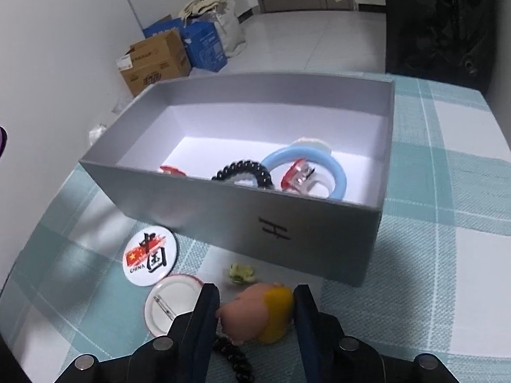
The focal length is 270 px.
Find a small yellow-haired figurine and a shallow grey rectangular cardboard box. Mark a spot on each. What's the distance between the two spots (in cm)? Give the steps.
Small yellow-haired figurine: at (258, 314), depth ≈ 11.0 cm
Shallow grey rectangular cardboard box: at (200, 124), depth ≈ 21.7 cm
Difference in the image plane ≈ 13.2 cm
Depth difference = 21.7 - 11.0 = 10.7 cm
Total distance = sqrt(difference in the image plane^2 + depth difference^2) = sqrt(13.2^2 + 10.7^2) = 17.0 cm
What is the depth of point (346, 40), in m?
1.26
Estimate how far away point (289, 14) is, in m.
1.78
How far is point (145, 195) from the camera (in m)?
0.14
